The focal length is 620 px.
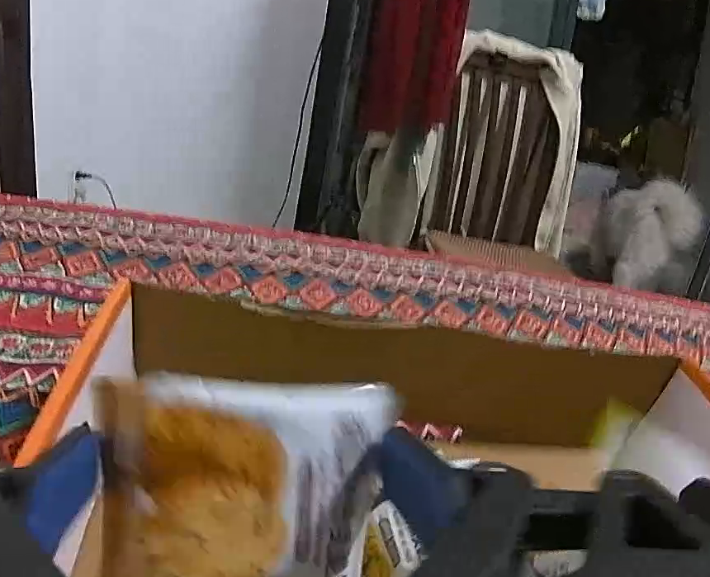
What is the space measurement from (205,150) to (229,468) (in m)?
1.747

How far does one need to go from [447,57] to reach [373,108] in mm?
228

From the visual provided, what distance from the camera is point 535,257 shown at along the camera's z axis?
1573 mm

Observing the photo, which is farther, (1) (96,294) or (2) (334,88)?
(2) (334,88)

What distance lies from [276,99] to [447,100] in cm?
56.8

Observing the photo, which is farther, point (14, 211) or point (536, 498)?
point (14, 211)

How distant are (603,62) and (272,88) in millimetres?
2498

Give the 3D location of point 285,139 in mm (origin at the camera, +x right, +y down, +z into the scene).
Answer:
(-203, -447, 1815)

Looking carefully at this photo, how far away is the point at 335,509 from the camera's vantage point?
135 mm

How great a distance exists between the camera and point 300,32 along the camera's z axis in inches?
66.17

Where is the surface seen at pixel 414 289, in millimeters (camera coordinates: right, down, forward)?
(50, 1, 518)

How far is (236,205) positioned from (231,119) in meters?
0.275

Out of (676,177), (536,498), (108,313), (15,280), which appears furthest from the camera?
(676,177)

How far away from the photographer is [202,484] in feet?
0.422

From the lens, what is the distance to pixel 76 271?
0.423 m

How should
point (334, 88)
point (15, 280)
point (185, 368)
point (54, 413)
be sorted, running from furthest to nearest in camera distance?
point (334, 88), point (15, 280), point (185, 368), point (54, 413)

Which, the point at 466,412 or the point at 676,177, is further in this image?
the point at 676,177

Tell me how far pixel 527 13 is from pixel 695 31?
2.377 metres

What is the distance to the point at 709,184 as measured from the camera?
299.2 centimetres

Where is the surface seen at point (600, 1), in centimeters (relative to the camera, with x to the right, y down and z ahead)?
(107.2, -116.7, 223.7)

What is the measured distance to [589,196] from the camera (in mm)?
3584

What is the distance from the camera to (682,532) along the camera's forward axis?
7.9cm

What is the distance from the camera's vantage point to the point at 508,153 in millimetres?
1557
